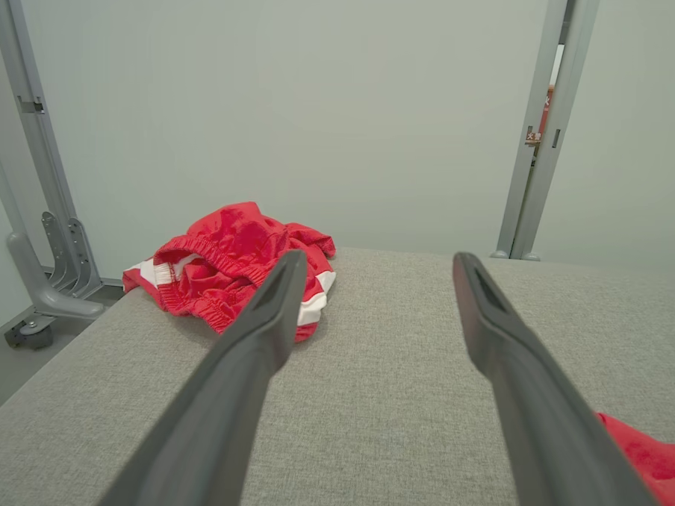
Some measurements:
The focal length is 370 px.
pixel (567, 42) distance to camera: 581 millimetres
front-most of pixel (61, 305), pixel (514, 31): Pixel (514, 31)
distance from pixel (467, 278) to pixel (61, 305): 996 millimetres
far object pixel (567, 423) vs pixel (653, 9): Pixel (653, 9)
